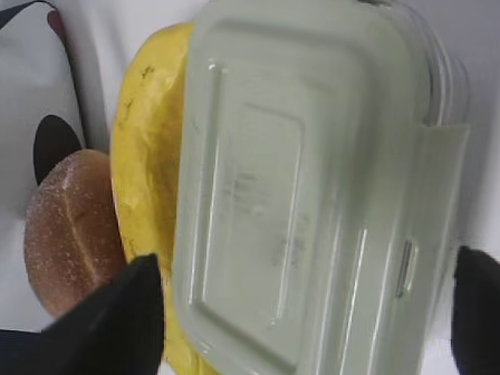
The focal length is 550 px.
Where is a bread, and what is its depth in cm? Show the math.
Pixel: (71, 240)
Edge pixels: (25, 240), (117, 225)
Span in pixels = sqrt((117 - 25)^2 + (240 - 225)^2) = 93 px
Real span ≈ 5.3 cm
Depth = focal length * real span / span in pixels = 550 * 5.3 / 93 = 31.3 cm
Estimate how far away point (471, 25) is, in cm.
19.7
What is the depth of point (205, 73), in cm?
19.7
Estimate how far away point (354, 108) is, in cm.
15.8
